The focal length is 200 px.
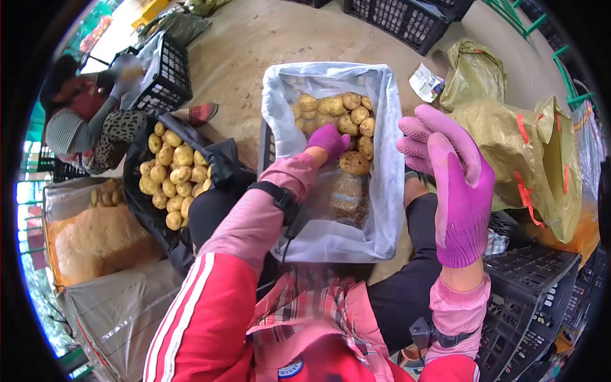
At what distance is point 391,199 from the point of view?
0.423 metres

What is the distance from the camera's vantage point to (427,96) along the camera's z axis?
2.055ft

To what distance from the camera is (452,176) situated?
0.121m

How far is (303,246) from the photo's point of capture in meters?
0.460

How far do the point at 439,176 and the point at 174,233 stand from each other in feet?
2.277

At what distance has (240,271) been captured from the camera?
8.27 inches

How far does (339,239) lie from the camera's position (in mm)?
483

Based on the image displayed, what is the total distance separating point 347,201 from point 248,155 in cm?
42.2

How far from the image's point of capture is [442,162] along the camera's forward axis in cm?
12.2

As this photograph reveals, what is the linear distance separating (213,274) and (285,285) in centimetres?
26.7

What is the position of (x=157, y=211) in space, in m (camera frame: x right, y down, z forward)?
(-0.562, 0.020, 0.532)

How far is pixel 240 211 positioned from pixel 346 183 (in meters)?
0.474

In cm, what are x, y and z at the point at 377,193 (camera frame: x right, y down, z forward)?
(17.8, -3.5, 53.6)

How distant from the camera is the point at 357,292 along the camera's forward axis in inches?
15.90

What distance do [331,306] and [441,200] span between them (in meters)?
0.360

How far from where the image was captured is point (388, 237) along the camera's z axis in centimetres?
42.9

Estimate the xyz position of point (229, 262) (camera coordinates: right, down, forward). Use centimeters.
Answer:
(-9.8, 6.6, 20.6)

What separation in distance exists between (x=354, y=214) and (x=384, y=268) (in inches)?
9.33
